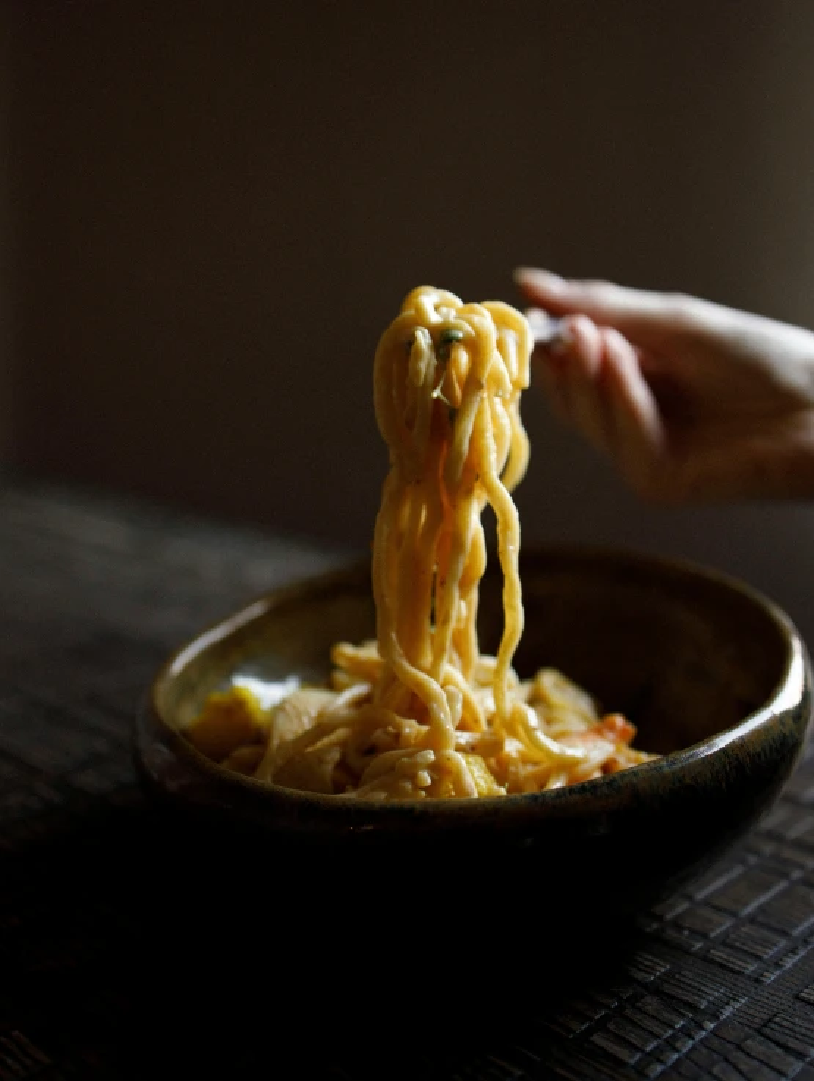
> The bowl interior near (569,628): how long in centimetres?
17.5 cm
